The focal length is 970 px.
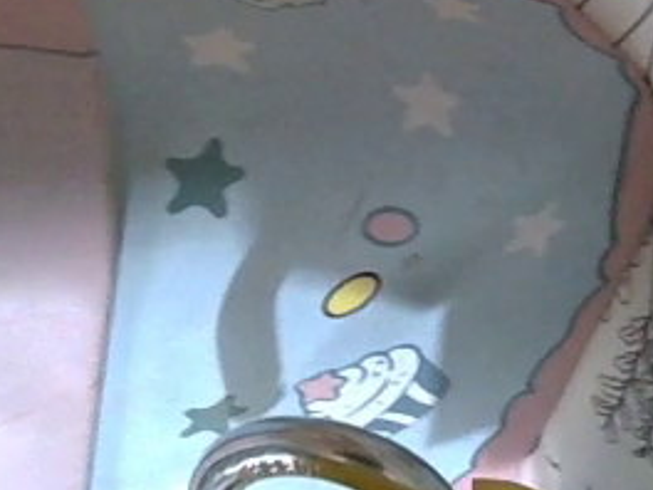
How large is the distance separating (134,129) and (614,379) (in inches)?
2.59

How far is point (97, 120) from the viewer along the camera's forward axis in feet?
0.250

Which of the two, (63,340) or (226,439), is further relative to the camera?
(226,439)

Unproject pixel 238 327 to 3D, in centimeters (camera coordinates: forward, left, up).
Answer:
(9.2, 0.8, -0.8)

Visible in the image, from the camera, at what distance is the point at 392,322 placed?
100mm

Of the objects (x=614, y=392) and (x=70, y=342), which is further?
(x=614, y=392)

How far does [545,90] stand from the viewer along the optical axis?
9.8cm

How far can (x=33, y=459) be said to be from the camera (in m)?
0.090

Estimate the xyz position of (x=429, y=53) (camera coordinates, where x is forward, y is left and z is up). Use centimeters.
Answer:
(9.7, -1.0, 2.0)

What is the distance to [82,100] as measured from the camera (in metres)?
0.076

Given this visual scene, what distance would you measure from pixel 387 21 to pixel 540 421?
58mm

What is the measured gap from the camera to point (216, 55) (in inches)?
3.43

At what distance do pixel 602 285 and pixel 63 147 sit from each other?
0.209ft

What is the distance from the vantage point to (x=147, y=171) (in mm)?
78

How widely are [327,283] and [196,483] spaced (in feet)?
0.090

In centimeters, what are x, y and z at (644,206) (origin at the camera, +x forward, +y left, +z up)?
(10.3, -3.5, 0.4)

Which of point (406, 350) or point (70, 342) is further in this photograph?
point (406, 350)

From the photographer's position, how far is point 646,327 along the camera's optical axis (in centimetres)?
10.7

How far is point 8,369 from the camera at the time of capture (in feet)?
0.267
